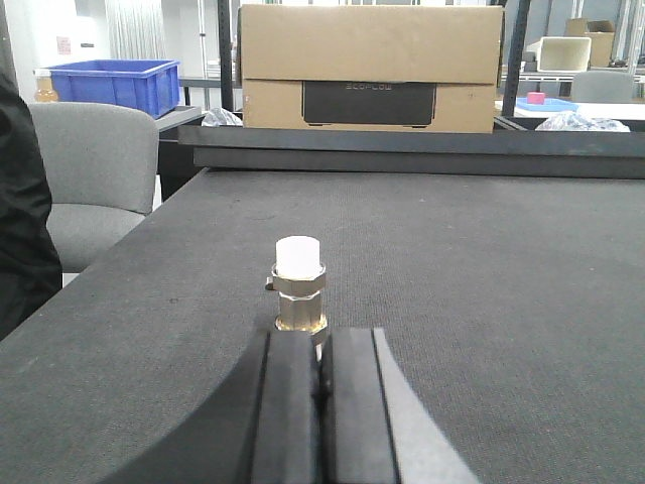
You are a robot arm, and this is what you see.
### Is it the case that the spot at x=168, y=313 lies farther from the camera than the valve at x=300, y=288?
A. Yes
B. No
A

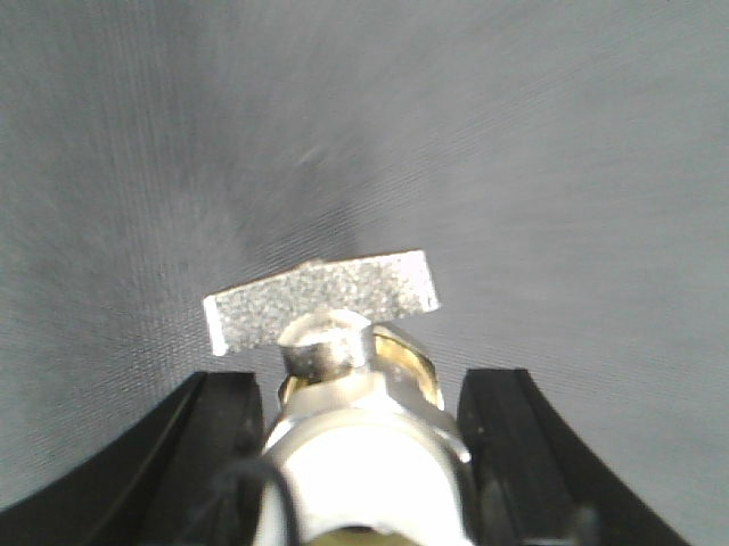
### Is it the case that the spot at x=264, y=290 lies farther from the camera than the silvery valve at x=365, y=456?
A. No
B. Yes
B

